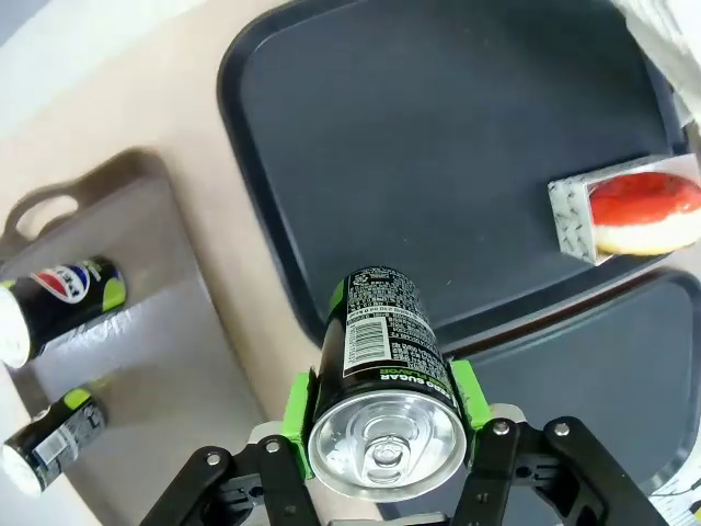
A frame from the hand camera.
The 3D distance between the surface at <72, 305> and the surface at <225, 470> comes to 7.7 inches.
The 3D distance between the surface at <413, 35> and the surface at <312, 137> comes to 4.0 inches.
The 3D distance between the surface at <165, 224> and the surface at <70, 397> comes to 7.7 inches.
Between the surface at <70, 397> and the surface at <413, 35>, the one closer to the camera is the surface at <413, 35>.
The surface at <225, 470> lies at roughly 3.7 inches from the camera.
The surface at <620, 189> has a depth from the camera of 7.8 inches.
